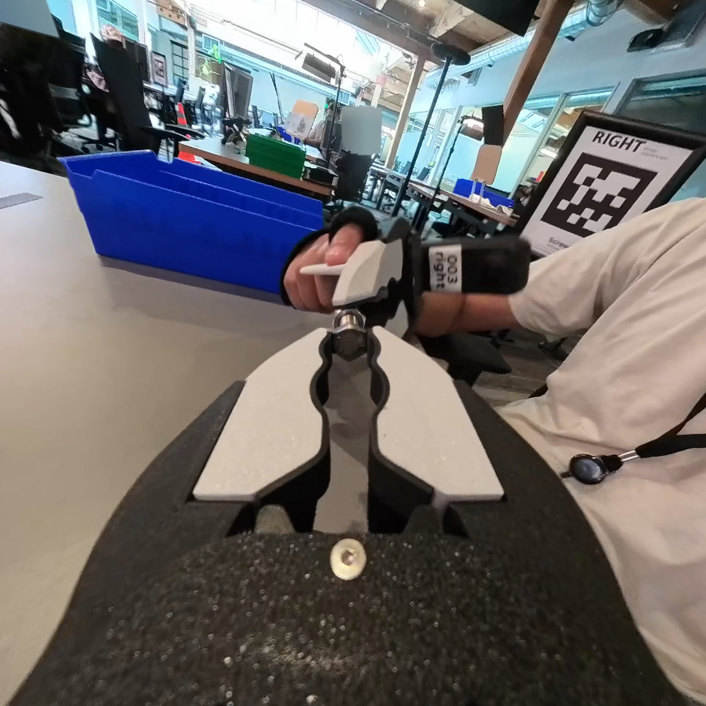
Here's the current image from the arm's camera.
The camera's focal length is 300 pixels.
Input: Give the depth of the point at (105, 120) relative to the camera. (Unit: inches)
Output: 132.6
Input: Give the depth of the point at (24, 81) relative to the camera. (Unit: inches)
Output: 91.0
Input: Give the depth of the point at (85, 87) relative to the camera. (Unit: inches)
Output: 123.5
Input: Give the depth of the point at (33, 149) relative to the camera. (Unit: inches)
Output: 106.7
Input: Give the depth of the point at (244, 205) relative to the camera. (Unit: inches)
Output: 20.7
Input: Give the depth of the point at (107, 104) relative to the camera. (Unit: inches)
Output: 126.7
